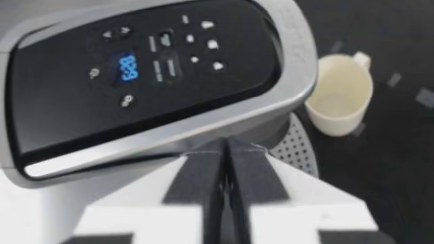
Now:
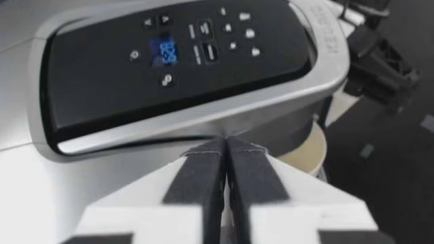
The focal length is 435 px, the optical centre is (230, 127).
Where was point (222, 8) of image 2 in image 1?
[184, 16]
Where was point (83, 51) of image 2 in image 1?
[45, 67]
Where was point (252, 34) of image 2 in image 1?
[215, 45]
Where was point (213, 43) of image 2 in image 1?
[175, 57]
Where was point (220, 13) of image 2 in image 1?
[181, 22]
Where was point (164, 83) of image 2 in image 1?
[124, 104]
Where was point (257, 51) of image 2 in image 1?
[220, 65]
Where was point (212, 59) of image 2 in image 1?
[173, 75]
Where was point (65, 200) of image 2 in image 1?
[35, 227]
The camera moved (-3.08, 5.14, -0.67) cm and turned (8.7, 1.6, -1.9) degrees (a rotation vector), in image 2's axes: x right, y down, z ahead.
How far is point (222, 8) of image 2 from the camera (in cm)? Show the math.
Same point in image 1: (184, 16)
Lens distortion: small
Corrected for the turn = (184, 16) rotated by (-8.7, -1.6, 1.9) degrees = (176, 82)
Shift in y = 82 − 8 = 74 px
Pixels from centre = 82 − 127 = -45 px
Depth = (focal length × move down − pixels from centre × move ahead) ÷ shift = (435 × 5.14 − (-45) × (-0.67)) ÷ 74 = (2235.9 − 30.15) ÷ 74 = 2205.75 ÷ 74 = 29.8 cm
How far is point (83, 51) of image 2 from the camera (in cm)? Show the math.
Same point in image 1: (45, 67)
Lens distortion: small
Corrected for the turn = (45, 67) rotated by (-8.7, -1.6, 1.9) degrees = (33, 127)
Shift in y = 127 − 51 = 76 px
Pixels from centre = 127 − 127 = 0 px
Depth = (focal length × move down − pixels from centre × move ahead) ÷ shift = (435 × 5.14 − 0 × (-0.67)) ÷ 76 = (2235.9 − 0) ÷ 76 = 2235.9 ÷ 76 = 29.4 cm
